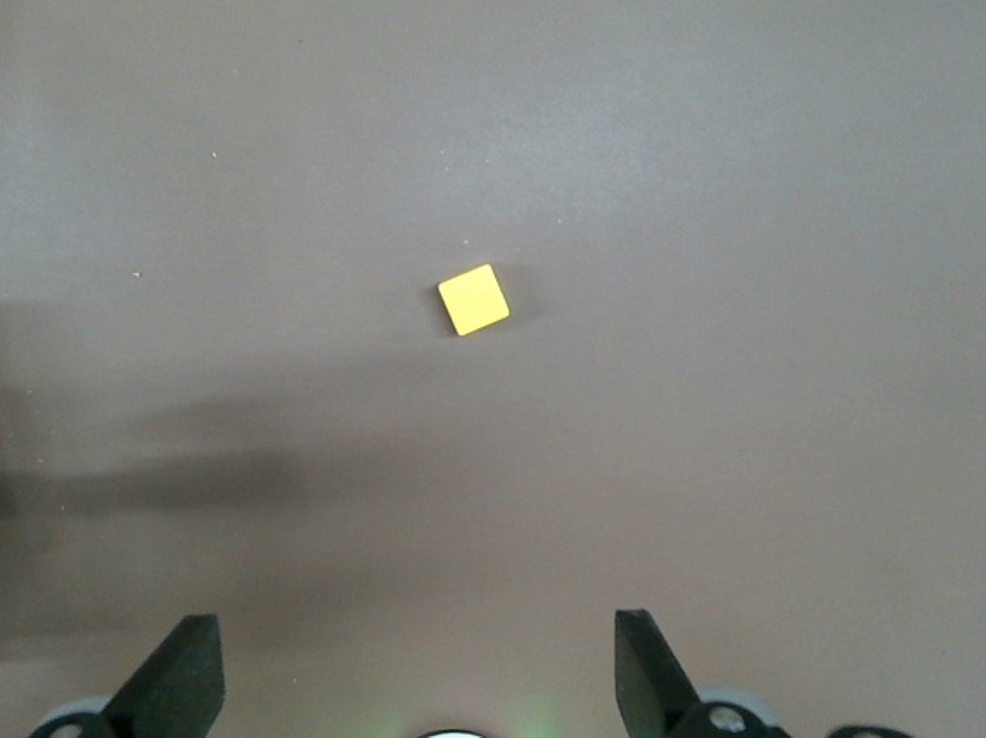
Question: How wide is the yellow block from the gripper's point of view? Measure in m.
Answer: 0.050

